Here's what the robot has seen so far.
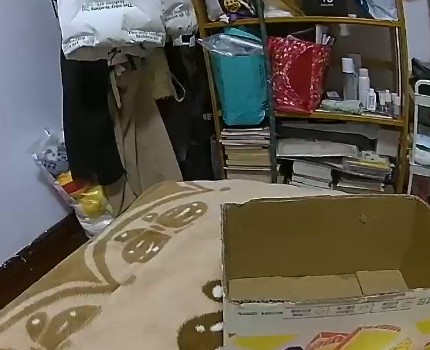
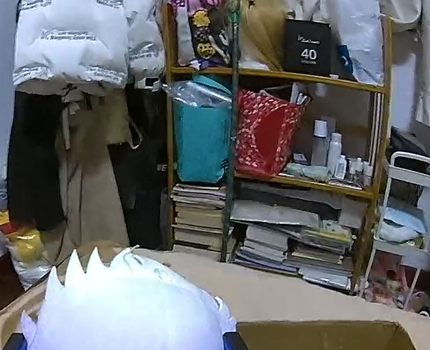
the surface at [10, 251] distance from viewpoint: 42.9 inches.
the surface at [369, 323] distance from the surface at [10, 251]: 47.0 inches.
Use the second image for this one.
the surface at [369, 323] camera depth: 11.3 inches.
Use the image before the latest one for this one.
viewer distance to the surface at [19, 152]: 46.3 inches.
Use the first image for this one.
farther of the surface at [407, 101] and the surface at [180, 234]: The surface at [407, 101].
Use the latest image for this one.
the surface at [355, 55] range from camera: 39.2 inches.
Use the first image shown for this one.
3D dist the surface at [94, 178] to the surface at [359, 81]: 40.4 inches.
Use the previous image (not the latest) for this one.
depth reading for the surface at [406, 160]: 43.8 inches.
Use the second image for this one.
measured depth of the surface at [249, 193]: 48.0 inches.
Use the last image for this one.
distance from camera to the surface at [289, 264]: 47.1 inches.
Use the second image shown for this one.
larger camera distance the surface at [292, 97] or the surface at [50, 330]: The surface at [292, 97].
